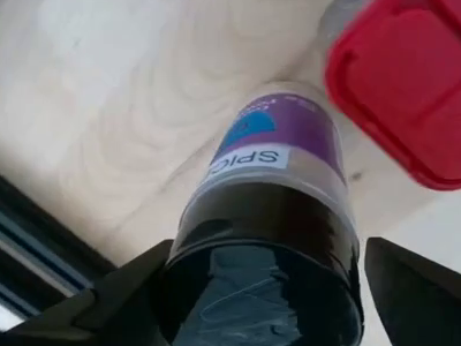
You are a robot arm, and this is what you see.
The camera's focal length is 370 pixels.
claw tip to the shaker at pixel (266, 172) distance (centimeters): 3.1
